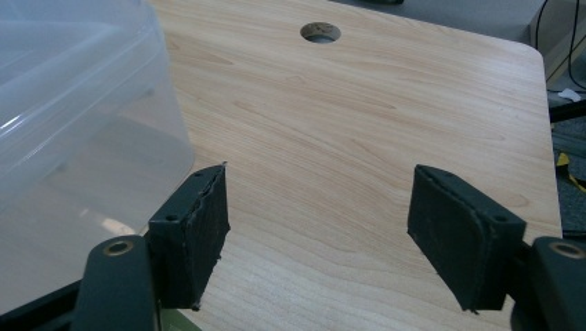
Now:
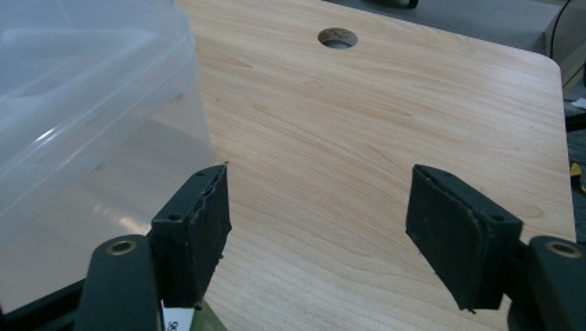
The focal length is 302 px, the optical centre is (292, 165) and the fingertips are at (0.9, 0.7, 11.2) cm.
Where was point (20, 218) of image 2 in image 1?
out of view
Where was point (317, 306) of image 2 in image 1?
[300, 305]
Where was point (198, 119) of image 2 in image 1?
[173, 116]
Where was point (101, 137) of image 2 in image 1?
[61, 134]
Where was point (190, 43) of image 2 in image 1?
[157, 36]
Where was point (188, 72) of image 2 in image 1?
[157, 67]
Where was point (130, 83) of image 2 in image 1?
[91, 78]
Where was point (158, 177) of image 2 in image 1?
[134, 177]
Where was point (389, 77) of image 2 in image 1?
[372, 71]
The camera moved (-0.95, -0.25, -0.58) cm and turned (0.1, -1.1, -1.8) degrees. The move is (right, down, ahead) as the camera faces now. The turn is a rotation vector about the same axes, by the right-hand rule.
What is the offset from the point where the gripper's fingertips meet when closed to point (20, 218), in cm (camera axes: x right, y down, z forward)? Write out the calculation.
Match in image 1: out of view, so can't triangulate
Depth by eye ≈ 11.3 cm
Right of the camera = (x − centre x) × depth / focal length = (20 − 292) × 11.3 / 302 = -10.2 cm
Down from the camera = (y − centre y) × depth / focal length = (218 − 165) × 11.3 / 302 = 2.0 cm
Offset = (right, down, depth) − fingertips = (-10.2, 2.0, 11.3) − (0.9, 0.7, 11.2) = (-11.1, 1.3, 0.1) cm
If I closed now, would that point be between the fingertips? no
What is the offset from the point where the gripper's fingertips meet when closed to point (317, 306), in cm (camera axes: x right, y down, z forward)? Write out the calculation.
Match in image 1: (300, 305)
Lens distortion: small
Without the rotation = (300, 305) rotated by (-0.1, 1.1, 1.8) degrees = (301, 306)
Shift in x = 301 − 317 = -16 px
Pixels from centre = 301 − 292 = 9 px
Depth = (focal length × move right − pixels from centre × move ahead) / shift = (302 × (-0.95) − 9 × (-0.58)) / (-16) = (-286.9 − (-5.22)) / (-16) = -281.68 / (-16) = 17.6 cm
Right of the camera = (x − centre x) × depth / focal length = (317 − 292) × 17.6 / 302 = 1.5 cm
Down from the camera = (y − centre y) × depth / focal length = (306 − 165) × 17.6 / 302 = 8.2 cm
Offset = (right, down, depth) − fingertips = (1.5, 8.2, 17.6) − (0.9, 0.7, 11.2) = (0.6, 7.5, 6.4) cm
If I closed now, would that point be between the fingertips? no
